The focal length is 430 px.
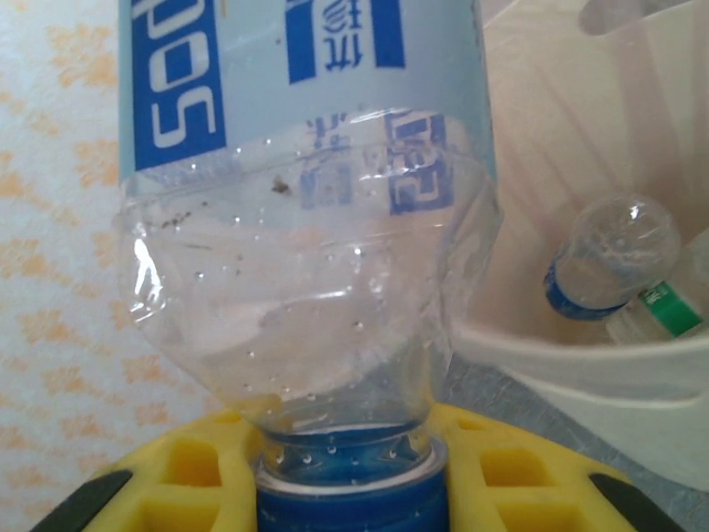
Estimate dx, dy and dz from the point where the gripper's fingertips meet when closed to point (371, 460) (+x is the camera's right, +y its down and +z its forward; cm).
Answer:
(0.2, -0.5, -2.9)

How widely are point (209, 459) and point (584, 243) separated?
0.951 ft

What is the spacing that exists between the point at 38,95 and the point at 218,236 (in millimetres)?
398

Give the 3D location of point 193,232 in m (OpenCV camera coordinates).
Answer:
(-0.029, -0.005, 0.074)

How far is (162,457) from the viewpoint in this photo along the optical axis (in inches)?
2.63

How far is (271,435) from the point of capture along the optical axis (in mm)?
72

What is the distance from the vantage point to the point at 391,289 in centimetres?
6.9

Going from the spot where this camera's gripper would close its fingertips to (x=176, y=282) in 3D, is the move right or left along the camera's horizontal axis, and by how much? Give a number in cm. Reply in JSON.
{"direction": "left", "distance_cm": 3.2}

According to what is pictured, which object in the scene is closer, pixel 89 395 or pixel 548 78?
pixel 548 78

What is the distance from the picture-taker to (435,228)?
70mm

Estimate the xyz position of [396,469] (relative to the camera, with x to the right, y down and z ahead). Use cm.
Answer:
(0.6, 3.1, 6.5)

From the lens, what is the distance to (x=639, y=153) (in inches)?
13.61

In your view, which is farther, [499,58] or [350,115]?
[499,58]

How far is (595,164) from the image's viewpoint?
1.174 feet

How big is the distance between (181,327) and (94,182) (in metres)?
0.411

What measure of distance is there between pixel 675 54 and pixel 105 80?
430 mm

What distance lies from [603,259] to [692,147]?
13.1 centimetres

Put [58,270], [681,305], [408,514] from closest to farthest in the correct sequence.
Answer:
[408,514]
[681,305]
[58,270]

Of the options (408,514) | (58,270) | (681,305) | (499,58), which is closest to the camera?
(408,514)

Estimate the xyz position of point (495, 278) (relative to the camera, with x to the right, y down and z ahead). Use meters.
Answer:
(0.112, 0.013, 0.355)

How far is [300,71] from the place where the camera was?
0.228 feet

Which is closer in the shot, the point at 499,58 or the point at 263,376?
the point at 263,376

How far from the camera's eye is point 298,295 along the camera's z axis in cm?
6.8

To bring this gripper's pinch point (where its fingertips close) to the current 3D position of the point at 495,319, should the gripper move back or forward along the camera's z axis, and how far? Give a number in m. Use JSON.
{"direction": "forward", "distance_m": 0.254}

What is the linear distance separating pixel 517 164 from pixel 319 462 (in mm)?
334

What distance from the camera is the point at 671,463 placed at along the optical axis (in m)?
0.317

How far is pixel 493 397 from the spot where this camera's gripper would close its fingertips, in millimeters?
416
